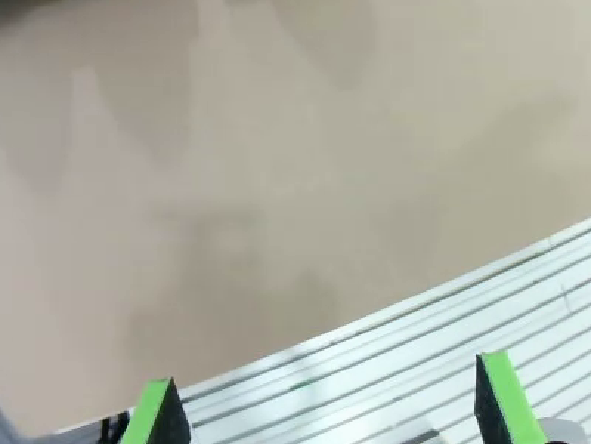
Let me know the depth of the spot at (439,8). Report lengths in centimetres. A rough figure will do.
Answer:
44 cm
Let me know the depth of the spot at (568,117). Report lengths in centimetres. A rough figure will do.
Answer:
46 cm
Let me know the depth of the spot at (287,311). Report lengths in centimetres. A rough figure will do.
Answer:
43 cm
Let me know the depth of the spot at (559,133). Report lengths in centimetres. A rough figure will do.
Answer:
46 cm
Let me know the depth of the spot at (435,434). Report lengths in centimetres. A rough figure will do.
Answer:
58 cm
